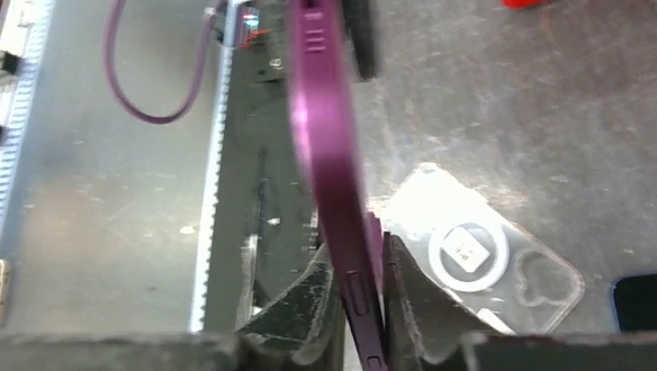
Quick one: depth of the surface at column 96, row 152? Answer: 60.1 centimeters
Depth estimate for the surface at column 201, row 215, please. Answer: 49.1 centimeters
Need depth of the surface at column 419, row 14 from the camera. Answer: 43.2 centimeters
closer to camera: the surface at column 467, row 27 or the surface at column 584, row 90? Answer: the surface at column 584, row 90
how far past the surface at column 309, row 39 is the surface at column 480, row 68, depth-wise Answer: 31.4 centimeters
